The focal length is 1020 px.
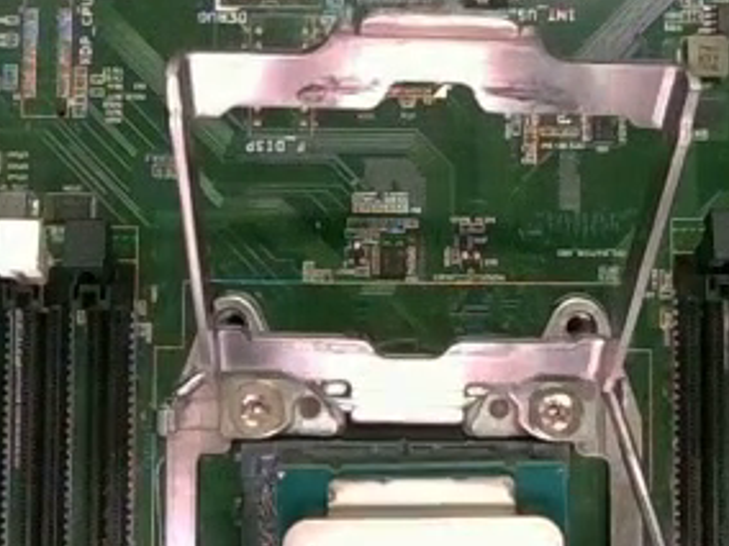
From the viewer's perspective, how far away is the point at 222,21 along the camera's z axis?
0.539 ft

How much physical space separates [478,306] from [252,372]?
3.8cm

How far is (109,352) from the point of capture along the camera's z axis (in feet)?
0.54

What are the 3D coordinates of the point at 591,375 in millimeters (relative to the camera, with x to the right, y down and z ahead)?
(36, 16, 162)

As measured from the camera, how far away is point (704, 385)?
0.538ft

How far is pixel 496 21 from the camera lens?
0.539ft

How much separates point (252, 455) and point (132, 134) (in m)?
0.06

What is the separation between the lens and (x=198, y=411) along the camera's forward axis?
0.16m

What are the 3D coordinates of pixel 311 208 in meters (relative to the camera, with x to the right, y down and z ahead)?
(-0.009, -0.011, 0.165)

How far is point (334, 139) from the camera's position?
165 millimetres

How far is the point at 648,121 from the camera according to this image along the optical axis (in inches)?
6.49

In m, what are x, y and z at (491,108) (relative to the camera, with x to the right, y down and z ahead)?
(0.021, -0.027, 0.165)

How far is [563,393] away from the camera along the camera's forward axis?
161 millimetres

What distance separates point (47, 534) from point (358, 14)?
0.10 meters

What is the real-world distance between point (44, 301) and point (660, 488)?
0.332 feet

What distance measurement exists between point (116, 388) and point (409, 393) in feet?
0.15

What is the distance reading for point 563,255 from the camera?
0.544 feet

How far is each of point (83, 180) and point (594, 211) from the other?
3.27 inches
